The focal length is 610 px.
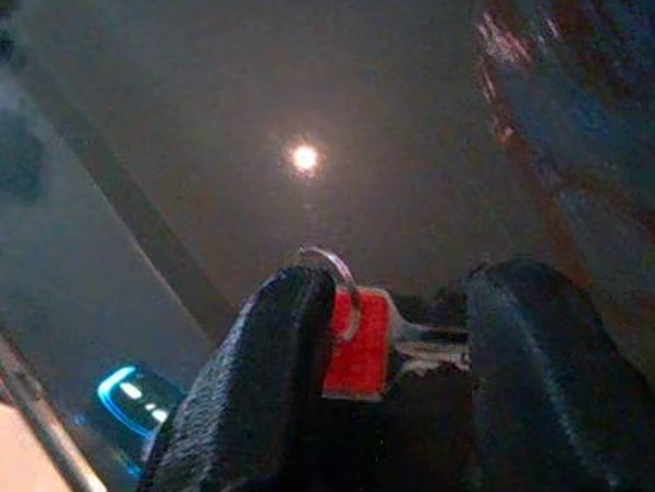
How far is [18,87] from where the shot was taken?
0.461ft

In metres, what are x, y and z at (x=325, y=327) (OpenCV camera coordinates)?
(0.000, 0.012, 0.087)

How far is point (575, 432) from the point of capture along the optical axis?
0.061 meters

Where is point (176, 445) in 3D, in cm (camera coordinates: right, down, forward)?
(-1.6, 2.1, 6.6)

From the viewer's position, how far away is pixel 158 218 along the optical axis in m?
0.129

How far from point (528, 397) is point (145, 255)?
81mm

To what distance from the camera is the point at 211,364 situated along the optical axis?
75 mm

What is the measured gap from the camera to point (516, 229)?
115mm

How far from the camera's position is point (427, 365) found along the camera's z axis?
0.340 ft

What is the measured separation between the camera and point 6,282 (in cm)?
12.4

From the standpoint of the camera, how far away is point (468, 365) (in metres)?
0.101

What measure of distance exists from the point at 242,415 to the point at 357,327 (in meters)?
0.038

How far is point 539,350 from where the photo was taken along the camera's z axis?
7.0cm

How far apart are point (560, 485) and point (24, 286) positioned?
106mm

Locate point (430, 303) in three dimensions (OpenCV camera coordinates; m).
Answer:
(0.019, 0.011, 0.112)

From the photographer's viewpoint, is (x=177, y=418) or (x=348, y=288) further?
(x=348, y=288)

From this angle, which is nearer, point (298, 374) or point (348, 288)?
point (298, 374)

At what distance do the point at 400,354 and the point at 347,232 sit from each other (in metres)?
0.027
